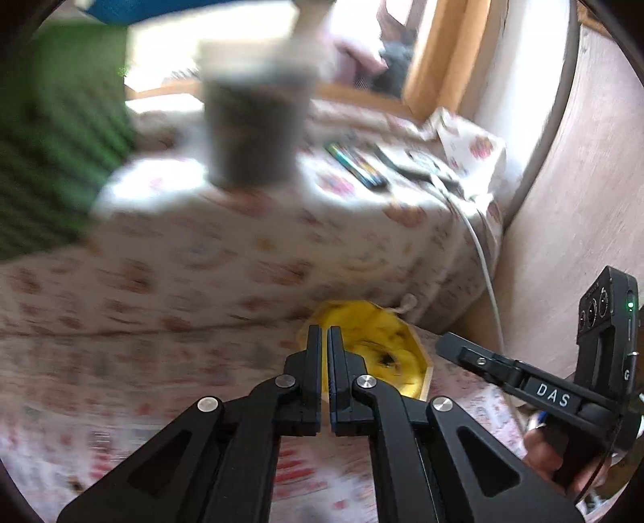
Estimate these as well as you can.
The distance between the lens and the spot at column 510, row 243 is 0.242 metres.
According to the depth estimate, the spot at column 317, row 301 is 0.249 metres from the camera.
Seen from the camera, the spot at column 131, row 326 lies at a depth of 0.189 metres.
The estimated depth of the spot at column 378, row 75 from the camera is 0.284 metres.
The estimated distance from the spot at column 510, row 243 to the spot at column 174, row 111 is 0.397 metres.
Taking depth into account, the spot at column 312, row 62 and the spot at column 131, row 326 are 0.269 metres apart.
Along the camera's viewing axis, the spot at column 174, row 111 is 0.163 metres out.
